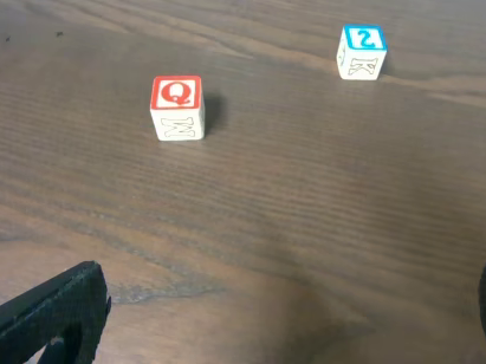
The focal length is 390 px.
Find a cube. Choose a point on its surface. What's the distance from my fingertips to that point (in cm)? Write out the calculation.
Where the fingertips would meet: at (286, 290), depth ~ 9.5 cm
Cube: at (176, 108), depth ~ 23.4 cm
Forward = object depth - fingertip depth = 23.4 - 9.5 = 13.9 cm
Right of the fingertips ~ -6.7 cm
Down from the fingertips ~ -6.0 cm
Distance = sqrt(forward**2 + right**2 + down**2) = sqrt(13.9**2 + (-6.7)**2 + (-6.0)**2) = 16.6 cm
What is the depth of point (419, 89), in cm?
30.6
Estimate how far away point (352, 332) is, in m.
0.195
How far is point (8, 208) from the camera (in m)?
0.219
